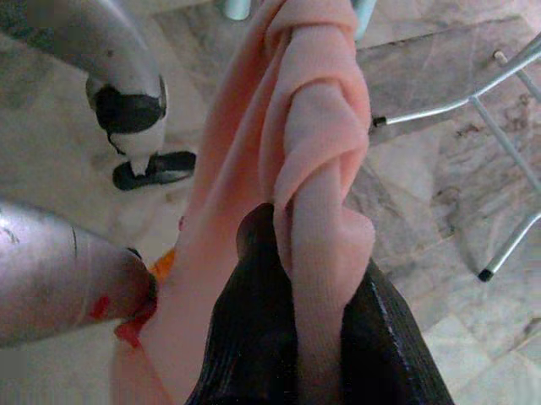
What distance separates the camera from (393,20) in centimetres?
110.5

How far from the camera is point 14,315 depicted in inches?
8.53

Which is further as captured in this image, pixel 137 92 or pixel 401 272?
pixel 401 272

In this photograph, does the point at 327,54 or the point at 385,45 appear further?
the point at 385,45

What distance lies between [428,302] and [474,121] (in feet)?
1.91

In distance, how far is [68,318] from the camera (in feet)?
0.86

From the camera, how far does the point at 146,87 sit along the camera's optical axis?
1.353 ft

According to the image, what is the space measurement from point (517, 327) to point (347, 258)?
104.5 cm

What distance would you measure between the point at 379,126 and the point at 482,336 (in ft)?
1.93

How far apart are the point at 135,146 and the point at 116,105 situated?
3.49 inches

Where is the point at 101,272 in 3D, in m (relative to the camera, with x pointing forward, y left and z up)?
(0.286, 0.141, -0.062)

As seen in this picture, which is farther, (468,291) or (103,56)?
(468,291)

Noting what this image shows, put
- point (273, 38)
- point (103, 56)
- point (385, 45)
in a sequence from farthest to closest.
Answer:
point (385, 45) → point (103, 56) → point (273, 38)

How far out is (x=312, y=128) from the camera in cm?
6.3

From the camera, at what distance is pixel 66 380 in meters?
0.63

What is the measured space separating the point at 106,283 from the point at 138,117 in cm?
22.6

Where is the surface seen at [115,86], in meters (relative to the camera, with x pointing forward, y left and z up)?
(0.394, 0.178, 0.128)

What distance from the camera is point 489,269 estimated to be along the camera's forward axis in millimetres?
851

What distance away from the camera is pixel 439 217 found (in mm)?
904

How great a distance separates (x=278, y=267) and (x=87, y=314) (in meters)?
0.28

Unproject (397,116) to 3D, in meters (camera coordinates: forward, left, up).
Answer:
(0.932, -0.346, 0.220)

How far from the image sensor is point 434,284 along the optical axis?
838mm

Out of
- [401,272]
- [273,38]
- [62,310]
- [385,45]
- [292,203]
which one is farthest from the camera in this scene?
[385,45]
